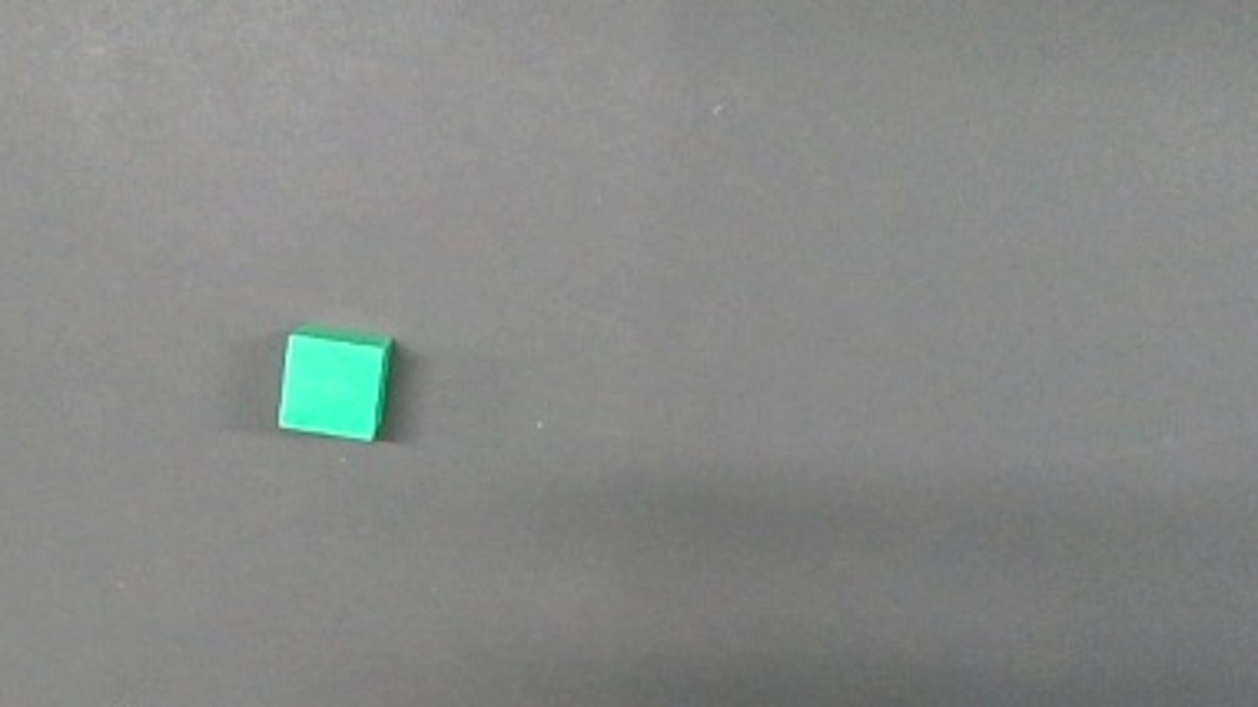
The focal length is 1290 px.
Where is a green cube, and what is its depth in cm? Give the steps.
Location: (336, 373)
Endpoints: (283, 374), (388, 391)
Apparent size = sqrt((388 - 283)^2 + (391 - 374)^2) = 106 px
Physical size: about 4.1 cm
Distance from the camera = focal length * physical size / apparent size = 1290 * 4.1 / 106 = 49.9 cm
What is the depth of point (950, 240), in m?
0.491
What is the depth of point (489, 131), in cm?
48.7
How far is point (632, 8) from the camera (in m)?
0.477
